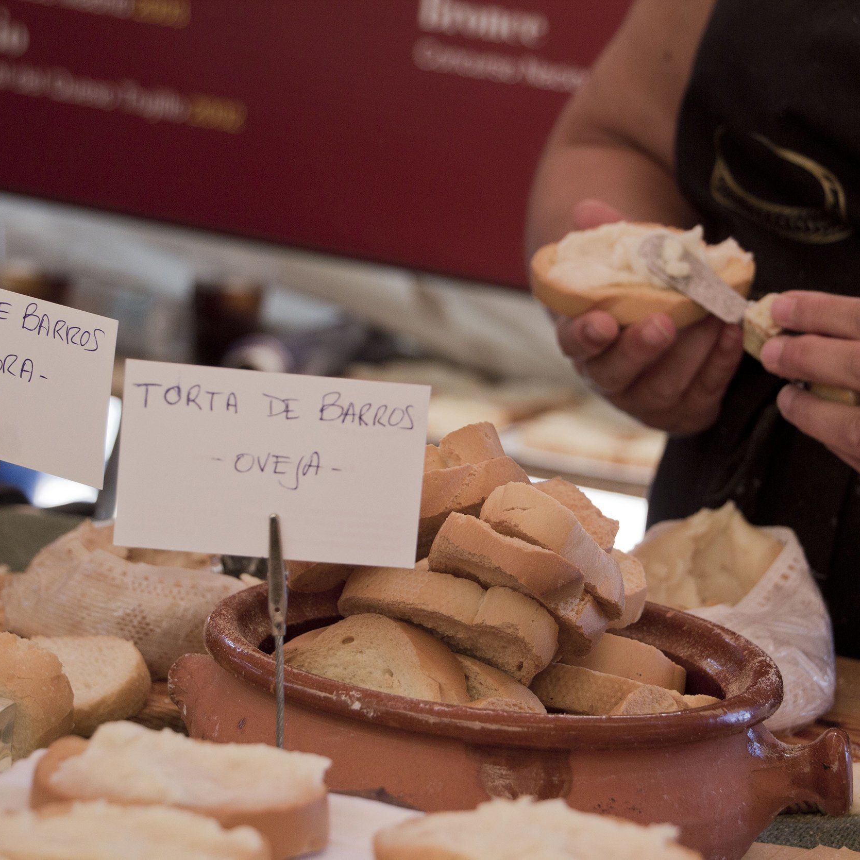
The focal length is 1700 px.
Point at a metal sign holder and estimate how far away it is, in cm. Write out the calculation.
Pixel: (279, 614)
Endpoints: (276, 513), (281, 748)
Apparent span = √((281 - 276)² + (748 - 513)²) = 235 px
Physical span ≈ 8.1 cm
Distance from the camera = focal length · physical span / apparent span = 1700 · 8.1 / 235 = 58.6 cm
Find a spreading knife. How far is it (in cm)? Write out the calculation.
Pixel: (717, 297)
Endpoints: (642, 240), (854, 405)
Apparent span = √((854 - 642)² + (405 - 240)²) = 269 px
Physical span ≈ 14.6 cm
Distance from the camera = focal length · physical span / apparent span = 1700 · 14.6 / 269 = 92.3 cm
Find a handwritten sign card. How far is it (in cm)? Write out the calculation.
Pixel: (269, 463)
Endpoints: (122, 450), (422, 476)
Apparent span = √((422 - 122)² + (476 - 450)²) = 301 px
Physical span ≈ 10.5 cm
Distance from the camera = focal length · physical span / apparent span = 1700 · 10.5 / 301 = 59.3 cm
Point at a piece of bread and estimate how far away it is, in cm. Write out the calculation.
Pixel: (628, 288)
Endpoints: (530, 280), (752, 280)
Apparent span = 752 - 530 = 222 px
Physical span ≈ 12.2 cm
Distance from the camera = focal length · physical span / apparent span = 1700 · 12.2 / 222 = 93.4 cm
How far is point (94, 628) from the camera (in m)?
0.757
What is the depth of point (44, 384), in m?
0.642
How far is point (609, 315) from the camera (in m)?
0.927
